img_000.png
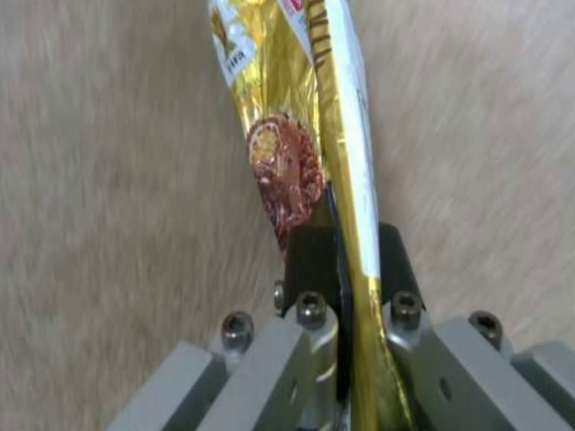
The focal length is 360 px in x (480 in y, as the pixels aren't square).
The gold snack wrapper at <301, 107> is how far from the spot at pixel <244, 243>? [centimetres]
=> 5.1 centimetres
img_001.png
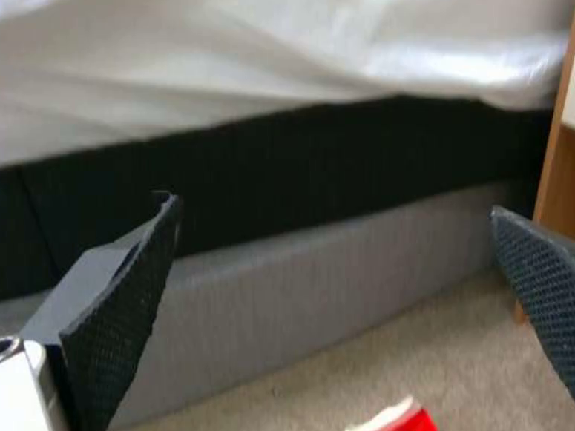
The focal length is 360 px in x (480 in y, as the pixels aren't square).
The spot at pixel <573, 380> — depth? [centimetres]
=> 8.2 centimetres
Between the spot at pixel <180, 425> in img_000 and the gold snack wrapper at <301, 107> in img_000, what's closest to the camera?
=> the spot at pixel <180, 425> in img_000
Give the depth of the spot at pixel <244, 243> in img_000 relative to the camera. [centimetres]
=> 16.2 centimetres
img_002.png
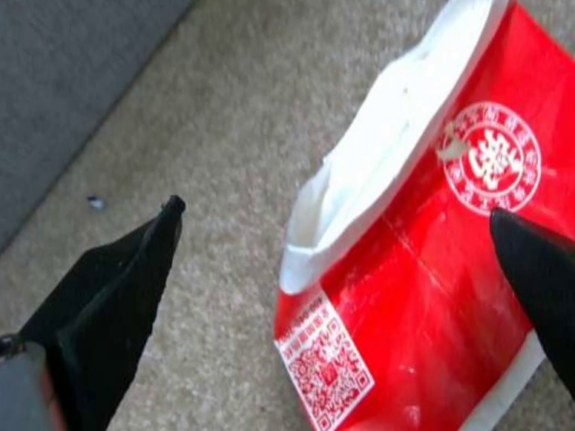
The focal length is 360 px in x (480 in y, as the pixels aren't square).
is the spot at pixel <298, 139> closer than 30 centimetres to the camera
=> yes
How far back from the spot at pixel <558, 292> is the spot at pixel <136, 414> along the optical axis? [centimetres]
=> 8.9 centimetres
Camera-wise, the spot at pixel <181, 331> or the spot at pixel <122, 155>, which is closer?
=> the spot at pixel <181, 331>
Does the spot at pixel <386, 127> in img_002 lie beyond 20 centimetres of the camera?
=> no
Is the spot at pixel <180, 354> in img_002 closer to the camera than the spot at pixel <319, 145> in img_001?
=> yes
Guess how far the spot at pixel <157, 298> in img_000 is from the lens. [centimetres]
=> 15.3 centimetres
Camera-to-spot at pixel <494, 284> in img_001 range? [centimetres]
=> 65.1 centimetres
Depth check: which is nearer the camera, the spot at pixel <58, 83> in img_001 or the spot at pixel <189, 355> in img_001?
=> the spot at pixel <58, 83> in img_001
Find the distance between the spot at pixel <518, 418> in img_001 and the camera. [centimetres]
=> 46.4 centimetres
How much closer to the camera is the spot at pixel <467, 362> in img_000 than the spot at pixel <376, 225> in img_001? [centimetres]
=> 45.1 centimetres
